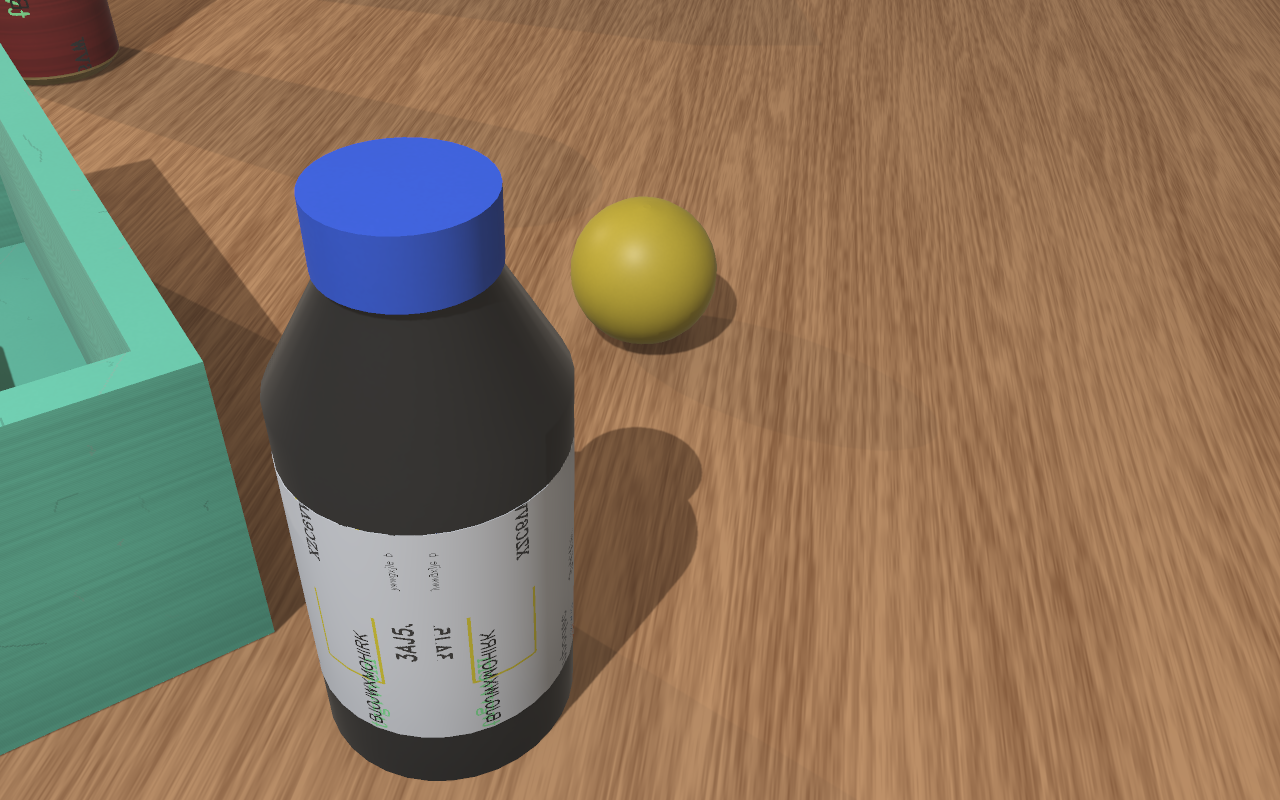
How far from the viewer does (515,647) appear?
199mm

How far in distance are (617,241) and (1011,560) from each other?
132 mm

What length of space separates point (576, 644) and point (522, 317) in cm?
9.7

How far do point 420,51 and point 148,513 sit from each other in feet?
1.109

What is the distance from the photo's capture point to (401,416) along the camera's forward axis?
16.3 cm

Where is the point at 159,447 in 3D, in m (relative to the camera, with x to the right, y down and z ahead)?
(-0.087, 0.009, 0.199)

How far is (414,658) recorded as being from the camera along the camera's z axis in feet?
0.629

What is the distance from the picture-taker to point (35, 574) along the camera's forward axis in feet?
0.651

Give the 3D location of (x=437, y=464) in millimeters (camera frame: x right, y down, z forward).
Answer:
(-30, 10, 165)

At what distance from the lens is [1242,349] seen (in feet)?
1.120

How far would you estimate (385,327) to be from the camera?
160 millimetres

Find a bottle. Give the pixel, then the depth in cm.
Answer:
[426,462], 16.5 cm

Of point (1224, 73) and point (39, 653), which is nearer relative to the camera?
point (39, 653)

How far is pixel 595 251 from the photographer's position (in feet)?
1.003

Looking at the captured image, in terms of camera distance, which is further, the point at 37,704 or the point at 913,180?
the point at 913,180

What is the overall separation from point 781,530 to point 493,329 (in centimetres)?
12.8

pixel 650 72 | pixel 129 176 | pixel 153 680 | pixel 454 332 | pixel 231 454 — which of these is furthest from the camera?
pixel 650 72

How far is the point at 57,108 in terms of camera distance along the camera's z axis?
1.425 ft
